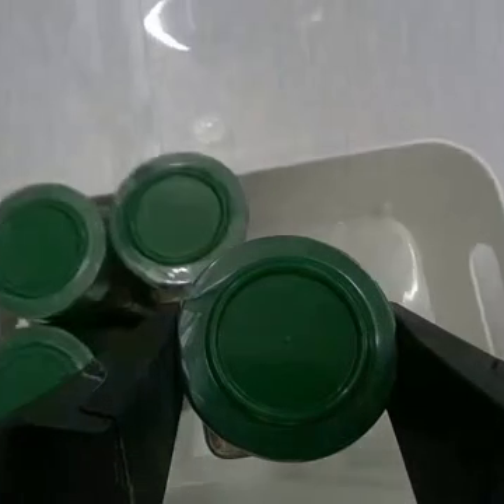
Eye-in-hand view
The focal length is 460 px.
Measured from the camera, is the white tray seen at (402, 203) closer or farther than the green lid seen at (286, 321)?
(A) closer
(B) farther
(B)
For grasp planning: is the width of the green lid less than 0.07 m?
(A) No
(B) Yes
(B)
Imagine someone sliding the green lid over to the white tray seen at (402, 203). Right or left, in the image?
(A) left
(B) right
(B)
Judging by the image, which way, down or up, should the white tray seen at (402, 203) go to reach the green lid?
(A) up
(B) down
(B)
